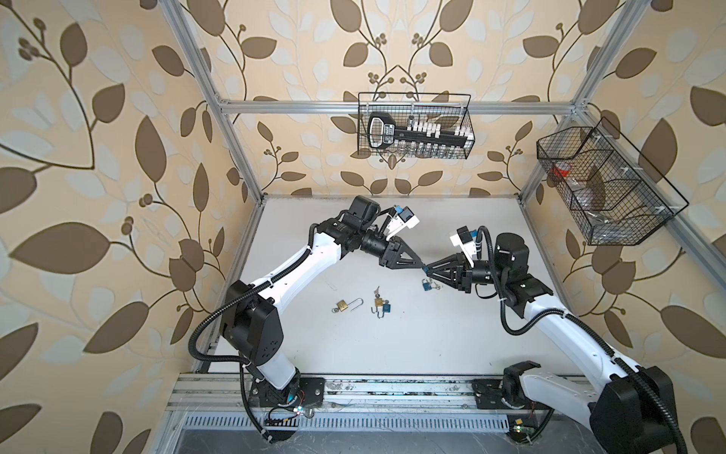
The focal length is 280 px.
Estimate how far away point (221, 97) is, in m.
0.93
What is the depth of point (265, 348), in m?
0.46
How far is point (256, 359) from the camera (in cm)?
45.1
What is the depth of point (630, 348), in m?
0.75
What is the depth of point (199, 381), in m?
0.79
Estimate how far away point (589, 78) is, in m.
0.85
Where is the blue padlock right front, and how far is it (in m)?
(426, 286), 0.953 m
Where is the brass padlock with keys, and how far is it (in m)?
(378, 301), 0.917 m
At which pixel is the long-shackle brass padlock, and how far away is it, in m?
(342, 305), 0.910 m
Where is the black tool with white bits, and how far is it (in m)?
(383, 133), 0.863 m
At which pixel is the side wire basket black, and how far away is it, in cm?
(616, 197), 74.0 cm
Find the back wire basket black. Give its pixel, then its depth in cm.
(450, 110), 92.5 cm
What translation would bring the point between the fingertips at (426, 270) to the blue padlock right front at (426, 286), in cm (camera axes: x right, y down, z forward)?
4.6, 9.7, 25.1
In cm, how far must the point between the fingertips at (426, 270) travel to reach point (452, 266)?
7.1
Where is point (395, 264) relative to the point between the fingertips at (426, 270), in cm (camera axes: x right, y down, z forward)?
-8.1, -2.1, -4.1
